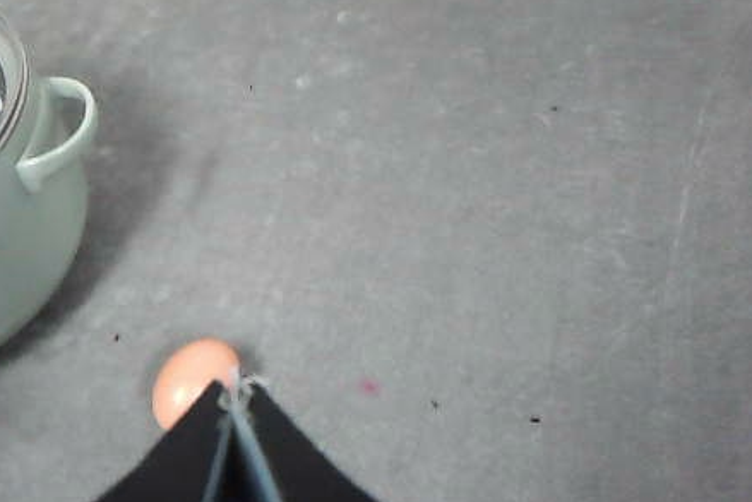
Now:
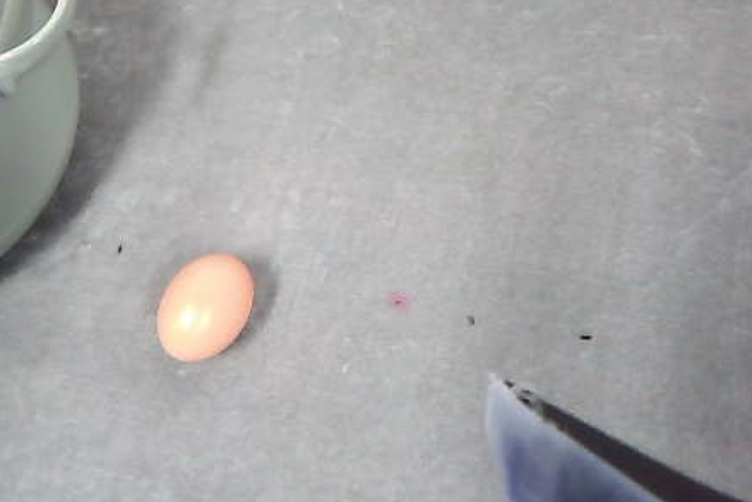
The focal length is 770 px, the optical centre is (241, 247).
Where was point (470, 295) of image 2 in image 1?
[432, 382]
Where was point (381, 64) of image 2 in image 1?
[352, 186]
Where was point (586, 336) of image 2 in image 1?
[536, 419]
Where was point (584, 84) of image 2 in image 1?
[525, 208]
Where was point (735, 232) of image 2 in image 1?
[658, 331]
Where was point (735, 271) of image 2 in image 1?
[660, 365]
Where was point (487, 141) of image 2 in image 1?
[444, 252]
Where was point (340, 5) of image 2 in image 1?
[316, 138]
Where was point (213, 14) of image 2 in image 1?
[206, 141]
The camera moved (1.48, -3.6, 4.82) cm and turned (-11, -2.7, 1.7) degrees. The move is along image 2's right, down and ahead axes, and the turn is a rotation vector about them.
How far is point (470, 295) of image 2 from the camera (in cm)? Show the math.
Same point in image 1: (432, 382)
Lens distortion: small
With the camera's turn undone = (432, 382) rotated by (11, 2.7, -1.7) degrees = (470, 227)
Disparity in y = 227 - 295 = -68 px
Pixels from centre = 227 - 247 = -20 px
Depth = (focal length × move down - pixels from centre × move ahead) / disparity = (770 × (-3.6) - (-20) × 4.82) / (-68) = (-2772 - (-96.4)) / (-68) = -2675.6 / (-68) = 39.3 cm
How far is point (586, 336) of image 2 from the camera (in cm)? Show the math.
Same point in image 1: (536, 419)
Lens distortion: small
With the camera's turn undone = (536, 419) rotated by (11, 2.7, -1.7) degrees = (574, 261)
Disparity in y = 261 - 336 = -75 px
Pixels from centre = 261 - 247 = 14 px
Depth = (focal length × move down - pixels from centre × move ahead) / disparity = (770 × (-3.6) - 14 × 4.82) / (-75) = (-2772 - 67.48) / (-75) = -2839.48 / (-75) = 37.9 cm
